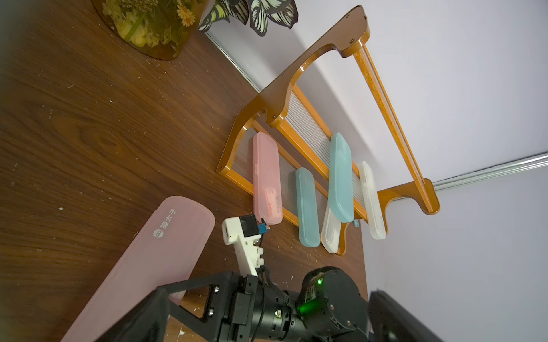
If this image were projected onto a see-through screen, is the vase on the right or left for viewers on the projector's side?
left
If one sentence says the vase is not left of centre and another says the vase is not right of centre, which sentence is correct, the second or the first?
the second
